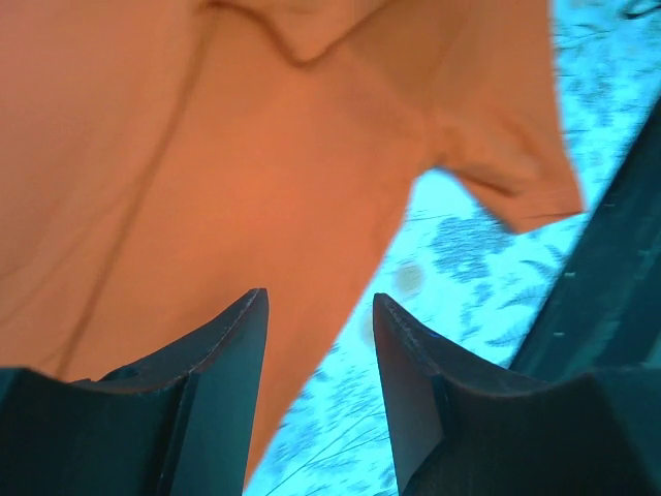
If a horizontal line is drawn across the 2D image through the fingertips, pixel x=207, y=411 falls below it.
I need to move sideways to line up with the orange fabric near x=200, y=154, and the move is 0.079 meters left.
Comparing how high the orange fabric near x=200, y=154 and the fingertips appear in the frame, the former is higher.
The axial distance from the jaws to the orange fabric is 0.135 meters.
